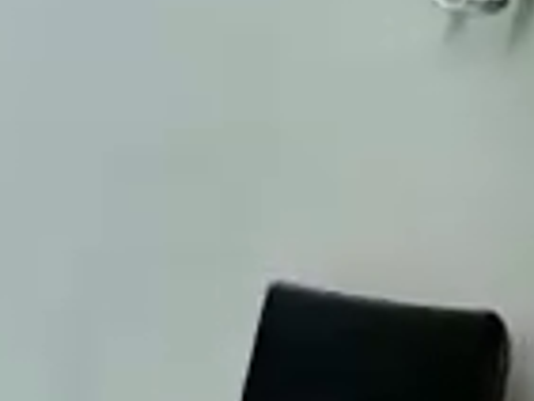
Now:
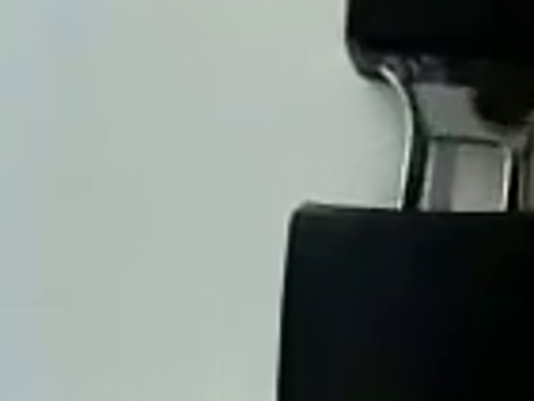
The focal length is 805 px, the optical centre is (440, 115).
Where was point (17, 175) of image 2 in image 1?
[77, 201]
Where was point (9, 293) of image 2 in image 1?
[55, 291]
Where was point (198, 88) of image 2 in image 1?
[232, 159]
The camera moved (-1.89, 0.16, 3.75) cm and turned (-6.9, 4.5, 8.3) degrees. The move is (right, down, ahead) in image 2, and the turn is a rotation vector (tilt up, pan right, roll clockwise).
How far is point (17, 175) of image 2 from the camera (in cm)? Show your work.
In image 1: (77, 201)
Lens distortion: too large to triangulate
Depth by eye ≈ 15.0 cm
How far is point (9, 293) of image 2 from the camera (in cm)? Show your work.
In image 1: (55, 291)
Lens distortion: too large to triangulate
Depth by eye ≈ 14.1 cm
